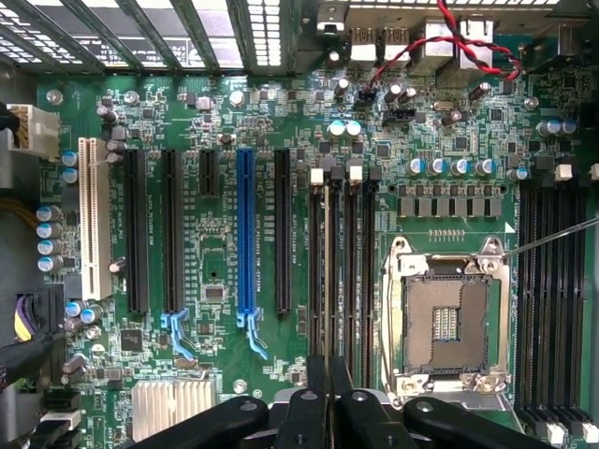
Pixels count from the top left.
1. distance from camera to the CPU socket @ <448, 317>? Answer in a sentence.
By my estimate, the CPU socket @ <448, 317> is 21.7 cm from the camera.
2. Range to point <34, 36>? Tell me briefly.
Measured from the camera, point <34, 36> is 16.3 cm away.
3. How far is point <594, 170> away from the CPU socket @ <448, 317>? Answer in a sentence.
The vector from point <594, 170> to the CPU socket @ <448, 317> has a length of 11.4 cm.
4. distance from point <163, 35> to point <34, 36>? Answer in a sentence.
The real-world distance between point <163, 35> and point <34, 36> is approximately 5.8 cm.
5. Please tell me the depth of point <182, 359> as seen from the camera. Answer in a sentence.
The distance from the camera to point <182, 359> comes out to 21.2 cm.
